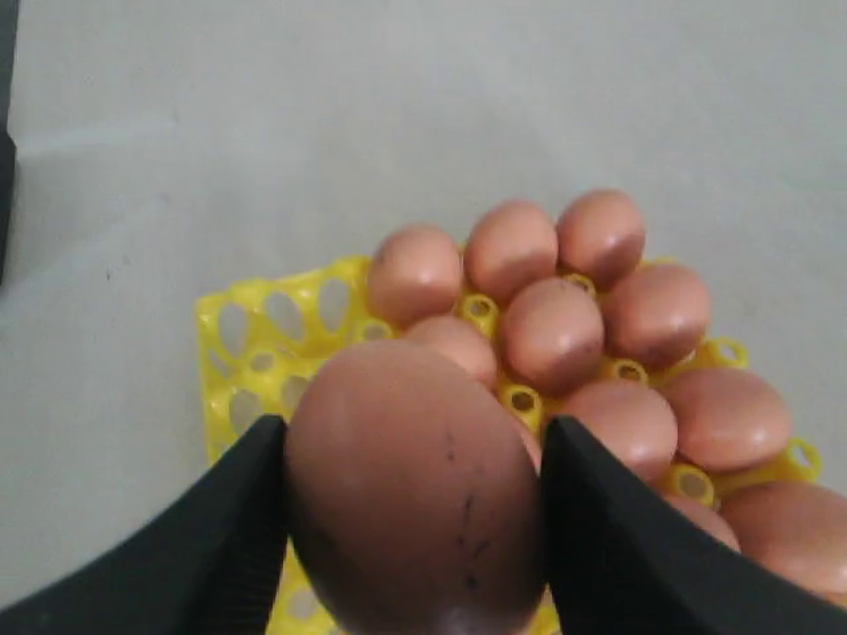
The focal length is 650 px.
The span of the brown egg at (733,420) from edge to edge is 4.3 centimetres.
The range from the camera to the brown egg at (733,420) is 24.1 centimetres.
